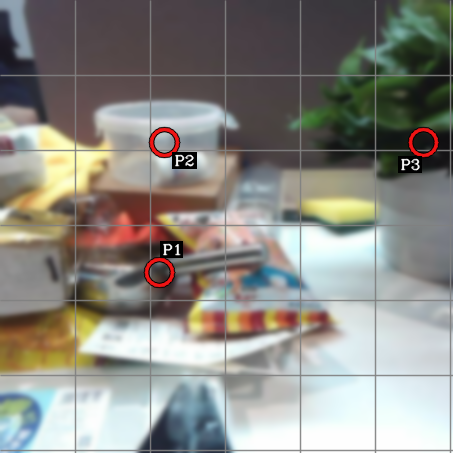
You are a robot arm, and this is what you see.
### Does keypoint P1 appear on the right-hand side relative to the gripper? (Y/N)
N

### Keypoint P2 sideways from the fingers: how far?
left: 7.7cm

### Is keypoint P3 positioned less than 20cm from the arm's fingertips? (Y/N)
N

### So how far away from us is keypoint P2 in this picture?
about 50.4cm

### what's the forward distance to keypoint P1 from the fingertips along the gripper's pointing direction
about 24.5cm

